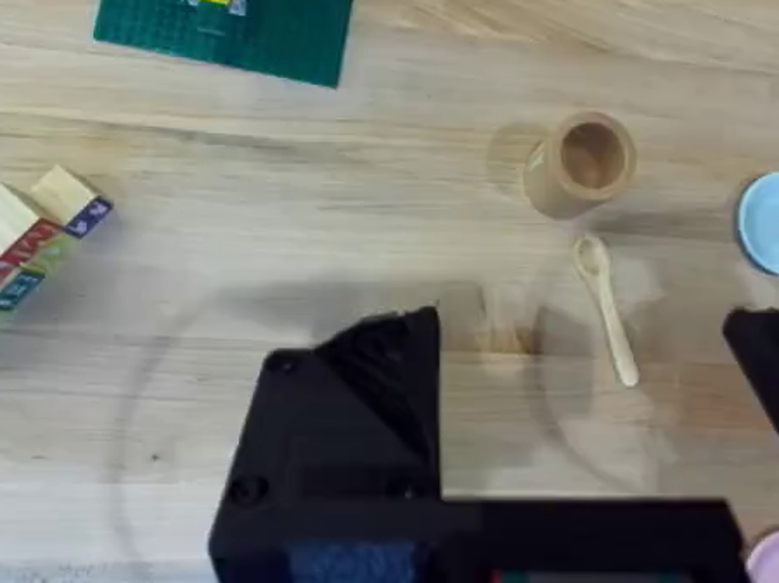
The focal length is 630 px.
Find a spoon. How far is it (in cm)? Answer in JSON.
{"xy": [606, 308], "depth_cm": 44.8}
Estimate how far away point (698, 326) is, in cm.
46.0
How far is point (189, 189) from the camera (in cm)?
41.5
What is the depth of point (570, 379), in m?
0.441
